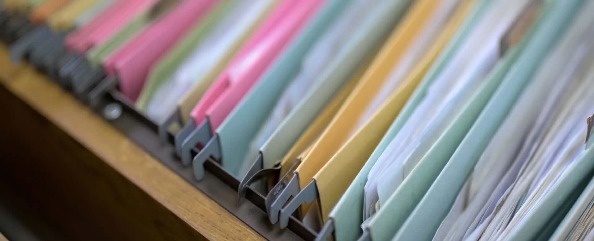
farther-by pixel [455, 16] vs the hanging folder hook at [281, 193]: 7.5 centimeters
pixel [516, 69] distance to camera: 37.9 centimeters
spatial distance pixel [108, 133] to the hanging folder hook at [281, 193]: 11.1 centimeters
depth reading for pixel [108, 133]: 41.5 centimeters
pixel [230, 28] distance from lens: 45.7 centimeters
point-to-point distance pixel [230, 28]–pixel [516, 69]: 16.2 centimeters
